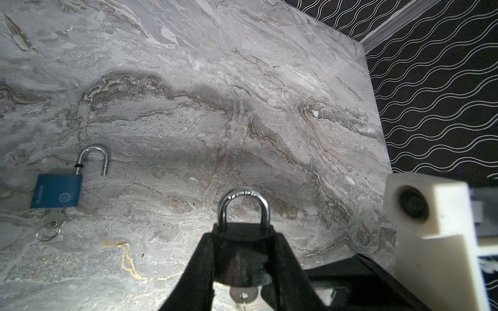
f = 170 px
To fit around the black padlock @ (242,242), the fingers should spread 3 centimeters.
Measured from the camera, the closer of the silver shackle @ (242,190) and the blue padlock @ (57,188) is the silver shackle.
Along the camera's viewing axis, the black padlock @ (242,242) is 8 centimeters out.
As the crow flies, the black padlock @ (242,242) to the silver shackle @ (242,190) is 2 centimeters.
